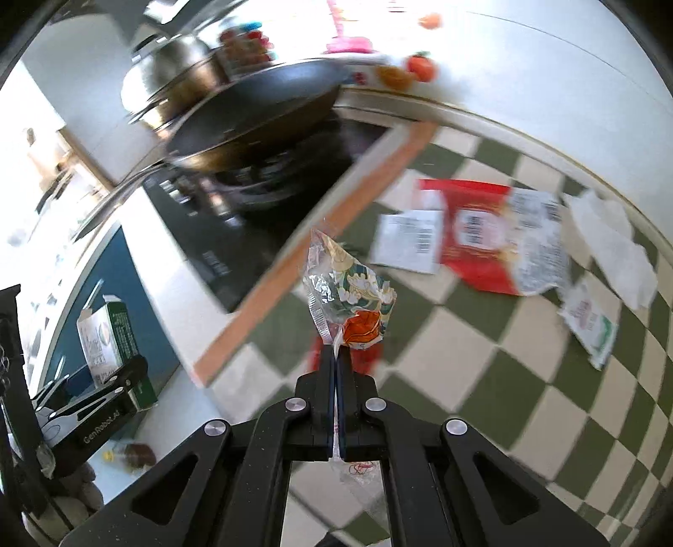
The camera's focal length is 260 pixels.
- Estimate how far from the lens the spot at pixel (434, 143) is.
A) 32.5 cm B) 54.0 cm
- A
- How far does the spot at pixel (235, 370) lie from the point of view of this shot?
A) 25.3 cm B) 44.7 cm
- A
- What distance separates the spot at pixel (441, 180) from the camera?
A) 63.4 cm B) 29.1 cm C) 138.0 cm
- B
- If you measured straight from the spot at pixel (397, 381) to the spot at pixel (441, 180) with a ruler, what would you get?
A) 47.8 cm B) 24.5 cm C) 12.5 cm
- B
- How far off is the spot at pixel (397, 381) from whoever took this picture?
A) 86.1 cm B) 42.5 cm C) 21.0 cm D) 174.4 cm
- C
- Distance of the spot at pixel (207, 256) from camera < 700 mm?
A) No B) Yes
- B
